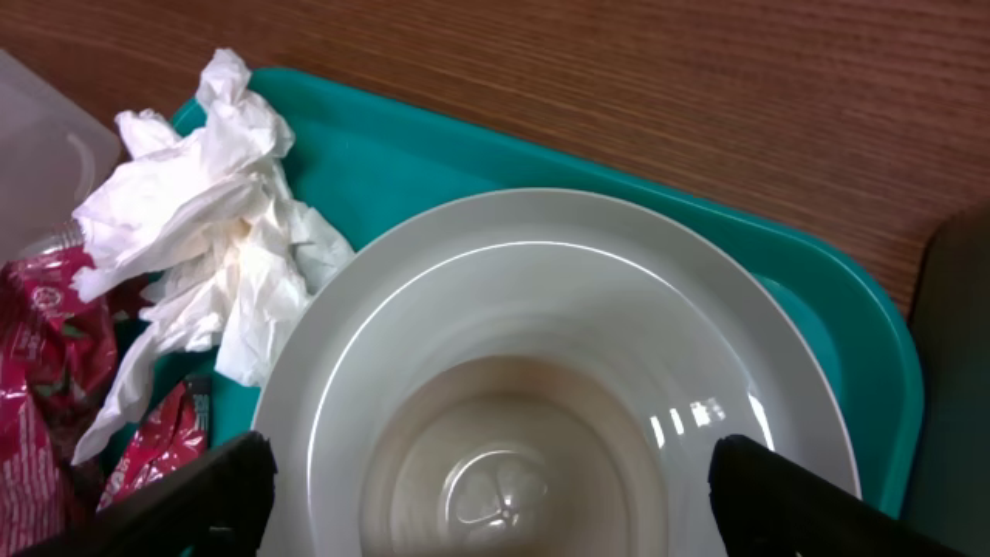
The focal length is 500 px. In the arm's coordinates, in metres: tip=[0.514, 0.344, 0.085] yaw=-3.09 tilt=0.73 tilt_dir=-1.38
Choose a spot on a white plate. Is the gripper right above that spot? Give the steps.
White plate: pixel (551, 276)
Spot straight below the gripper: (520, 445)
Error right in the image ~ 0.012 m
Error up in the image ~ 0.059 m
Image right, in the arm's axes = (cos(yaw), sin(yaw)) = (cos(-3.09), sin(-3.09)) = (-0.999, -0.052)
Image up, in the arm's axes = (-sin(yaw), cos(yaw)) = (0.052, -0.999)
Move = error right * image right + error up * image up = 0.012 * (-0.999, -0.052) + 0.059 * (0.052, -0.999) = (-0.009, -0.060) m
Goal = tip + move = (0.514, 0.344) + (-0.009, -0.060) = (0.505, 0.284) m
Length of the move = sqrt((-0.009)**2 + (-0.060)**2) = 0.061 m
Lined up (within 0.02 m)? 0.061 >= 0.02, so no
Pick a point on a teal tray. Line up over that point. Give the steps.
Teal tray: pixel (387, 160)
Spot straight below the gripper: (520, 445)
Error right in the image ~ -0.056 m
Error up in the image ~ 0.115 m
Image right, in the arm's axes = (cos(yaw), sin(yaw)) = (cos(-3.09), sin(-3.09)) = (-0.999, -0.052)
Image up, in the arm's axes = (-sin(yaw), cos(yaw)) = (0.052, -0.999)
Move = error right * image right + error up * image up = -0.056 * (-0.999, -0.052) + 0.115 * (0.052, -0.999) = (0.062, -0.112) m
Goal = tip + move = (0.514, 0.344) + (0.062, -0.112) = (0.576, 0.232) m
Length of the move = sqrt(0.062**2 + (-0.112)**2) = 0.128 m
Lined up already (within 0.02 m)? 0.128 >= 0.02, so no
